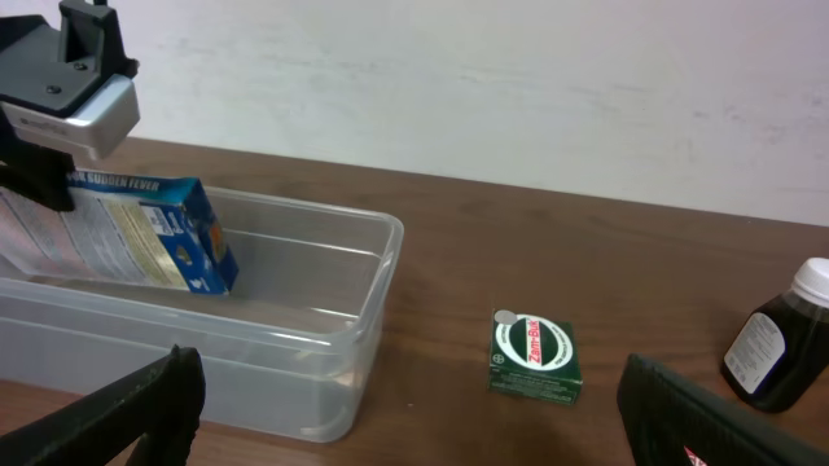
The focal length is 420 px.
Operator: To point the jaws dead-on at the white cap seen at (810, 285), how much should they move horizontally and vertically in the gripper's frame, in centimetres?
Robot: 25.5 cm to the right / 7.1 cm down
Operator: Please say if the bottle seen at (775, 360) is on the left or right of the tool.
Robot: right
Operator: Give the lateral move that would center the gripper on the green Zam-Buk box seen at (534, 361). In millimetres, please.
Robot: 85 mm to the right
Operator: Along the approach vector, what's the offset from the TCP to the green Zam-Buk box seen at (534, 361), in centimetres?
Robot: 15.6 cm
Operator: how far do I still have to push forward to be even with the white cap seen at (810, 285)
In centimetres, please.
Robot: 15.9 cm
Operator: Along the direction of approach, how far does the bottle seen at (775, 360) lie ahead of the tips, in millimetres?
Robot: 152 mm
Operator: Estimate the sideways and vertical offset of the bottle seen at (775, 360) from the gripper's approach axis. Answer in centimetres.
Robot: 24.7 cm to the right / 12.7 cm down
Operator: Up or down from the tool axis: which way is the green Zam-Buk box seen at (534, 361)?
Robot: down
